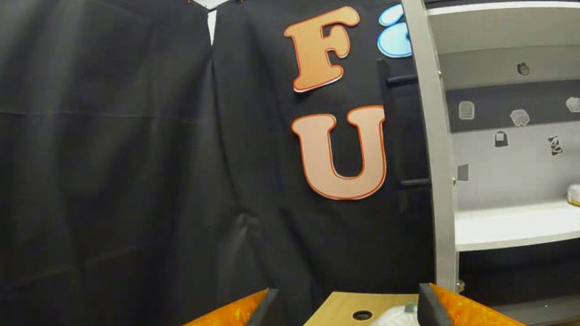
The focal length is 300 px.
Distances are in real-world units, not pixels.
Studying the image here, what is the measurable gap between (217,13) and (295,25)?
0.44 meters

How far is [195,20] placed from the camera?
1.00 m

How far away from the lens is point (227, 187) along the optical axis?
3.239 feet

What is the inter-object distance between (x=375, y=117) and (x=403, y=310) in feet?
1.82

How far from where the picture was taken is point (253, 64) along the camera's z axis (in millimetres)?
959

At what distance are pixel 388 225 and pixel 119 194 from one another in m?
0.74

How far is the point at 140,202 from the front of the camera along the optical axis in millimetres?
700

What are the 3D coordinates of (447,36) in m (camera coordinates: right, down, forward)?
(0.311, -0.300, 0.483)

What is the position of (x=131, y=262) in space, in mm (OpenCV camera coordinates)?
(-421, 285, 635)

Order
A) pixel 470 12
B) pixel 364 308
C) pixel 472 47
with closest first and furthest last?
pixel 470 12, pixel 472 47, pixel 364 308

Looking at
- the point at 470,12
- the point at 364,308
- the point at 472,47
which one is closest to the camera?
the point at 470,12

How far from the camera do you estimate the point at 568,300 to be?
0.29 metres

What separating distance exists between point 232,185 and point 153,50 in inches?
22.89

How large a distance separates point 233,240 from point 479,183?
759 millimetres

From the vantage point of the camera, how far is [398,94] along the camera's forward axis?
703 millimetres

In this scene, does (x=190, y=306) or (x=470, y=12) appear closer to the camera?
(x=470, y=12)

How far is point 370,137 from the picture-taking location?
765 millimetres

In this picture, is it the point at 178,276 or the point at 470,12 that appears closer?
the point at 470,12

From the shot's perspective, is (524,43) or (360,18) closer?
(524,43)

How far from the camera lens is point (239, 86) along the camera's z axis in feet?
3.20

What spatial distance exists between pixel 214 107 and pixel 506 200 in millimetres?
981

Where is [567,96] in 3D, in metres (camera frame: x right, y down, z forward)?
(0.685, -0.197, 0.464)

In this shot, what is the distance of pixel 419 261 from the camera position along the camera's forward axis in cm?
74.8
